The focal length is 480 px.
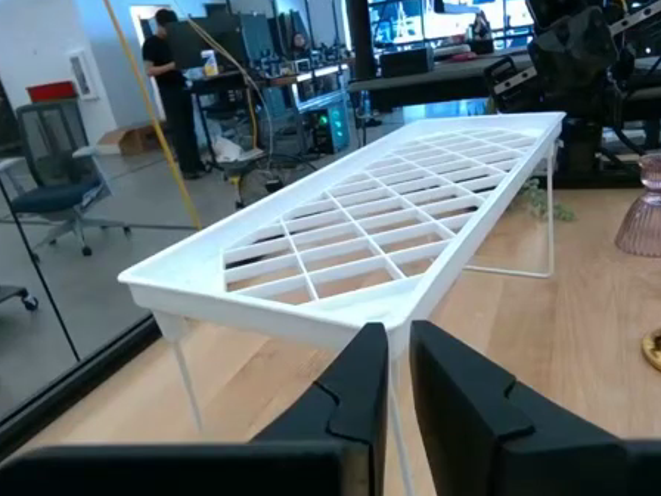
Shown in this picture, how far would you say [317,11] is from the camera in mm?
5096

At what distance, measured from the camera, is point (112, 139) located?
552.5 cm

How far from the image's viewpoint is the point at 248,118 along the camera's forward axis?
191.23 inches

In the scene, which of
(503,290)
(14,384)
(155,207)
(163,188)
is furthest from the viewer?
(163,188)

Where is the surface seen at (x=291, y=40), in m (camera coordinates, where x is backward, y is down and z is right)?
(-4.997, -2.152, -0.404)

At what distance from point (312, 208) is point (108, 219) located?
13.472 ft

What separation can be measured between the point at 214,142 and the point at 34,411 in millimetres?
4830

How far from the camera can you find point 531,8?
0.50 m

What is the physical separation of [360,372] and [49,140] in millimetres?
3972

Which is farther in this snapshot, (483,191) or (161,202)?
(161,202)

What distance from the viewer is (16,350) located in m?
2.28

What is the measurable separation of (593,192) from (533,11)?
0.27 meters

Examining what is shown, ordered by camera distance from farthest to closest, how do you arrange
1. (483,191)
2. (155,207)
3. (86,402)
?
1. (155,207)
2. (86,402)
3. (483,191)

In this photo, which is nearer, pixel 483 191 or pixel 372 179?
pixel 483 191

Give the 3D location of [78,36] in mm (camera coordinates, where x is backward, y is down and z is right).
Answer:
(-5119, -2230, -2648)

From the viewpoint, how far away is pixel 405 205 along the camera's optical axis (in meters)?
0.27

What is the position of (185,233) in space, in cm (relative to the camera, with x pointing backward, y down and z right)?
(-345.8, -9.9, -103.7)

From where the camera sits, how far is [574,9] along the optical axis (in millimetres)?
495

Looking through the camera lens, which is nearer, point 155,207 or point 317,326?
point 317,326

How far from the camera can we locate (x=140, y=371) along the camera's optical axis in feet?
1.39

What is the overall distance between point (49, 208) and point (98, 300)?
3.228 feet

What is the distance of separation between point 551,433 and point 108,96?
6115 mm

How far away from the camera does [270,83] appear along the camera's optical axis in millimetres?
4642
